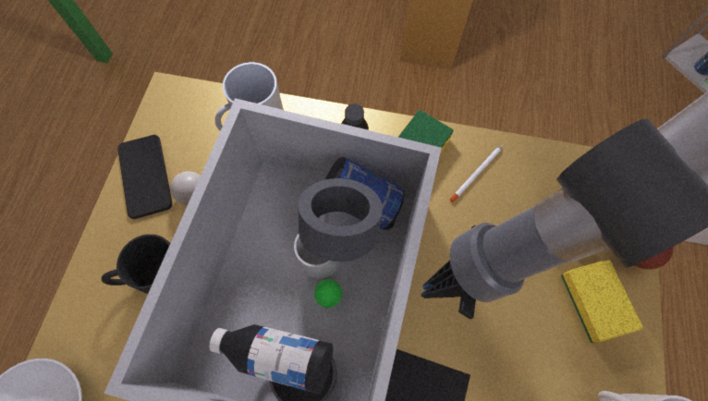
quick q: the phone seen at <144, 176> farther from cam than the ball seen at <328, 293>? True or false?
true
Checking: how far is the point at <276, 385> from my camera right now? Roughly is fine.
0.59 m
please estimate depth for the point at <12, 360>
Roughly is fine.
1.48 m
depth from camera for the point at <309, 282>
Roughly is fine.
0.70 m
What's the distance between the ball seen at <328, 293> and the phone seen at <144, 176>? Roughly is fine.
0.38 m
